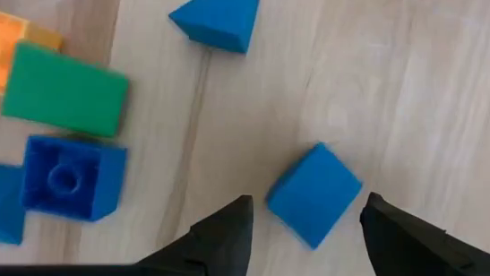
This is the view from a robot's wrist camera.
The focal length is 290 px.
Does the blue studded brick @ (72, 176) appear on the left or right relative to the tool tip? Left.
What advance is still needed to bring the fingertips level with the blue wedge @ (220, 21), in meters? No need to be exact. 0.03m.
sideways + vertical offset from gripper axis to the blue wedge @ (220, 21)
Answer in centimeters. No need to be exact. Left by 4cm, up by 7cm.
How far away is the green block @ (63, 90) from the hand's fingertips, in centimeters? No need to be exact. 11cm.
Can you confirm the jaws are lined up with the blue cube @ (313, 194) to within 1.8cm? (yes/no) Yes.
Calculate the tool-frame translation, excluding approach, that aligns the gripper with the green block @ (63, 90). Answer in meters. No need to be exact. Left by 0.10m, up by 0.04m.
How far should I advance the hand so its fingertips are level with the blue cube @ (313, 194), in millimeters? 20mm.
